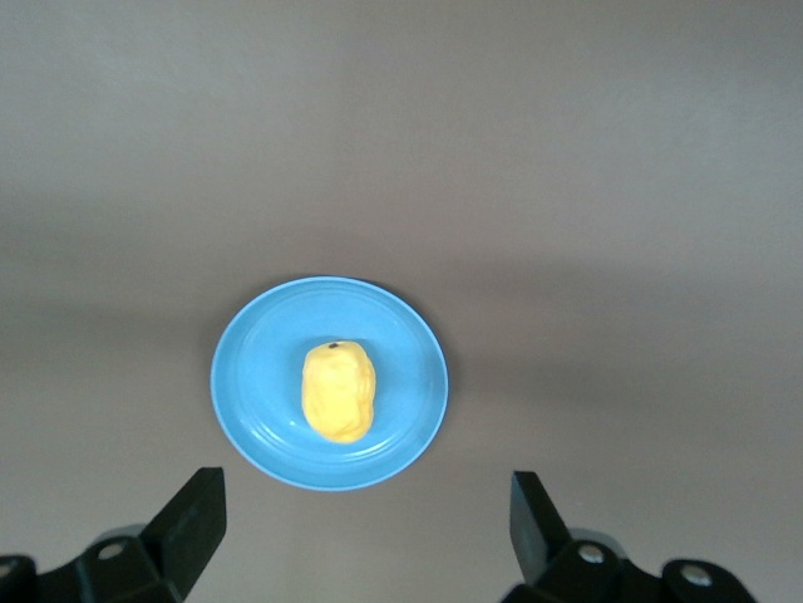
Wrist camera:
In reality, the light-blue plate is 20.0 cm wide.
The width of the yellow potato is 5.7 cm.
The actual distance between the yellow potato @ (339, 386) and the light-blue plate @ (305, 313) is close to 7.1 cm.
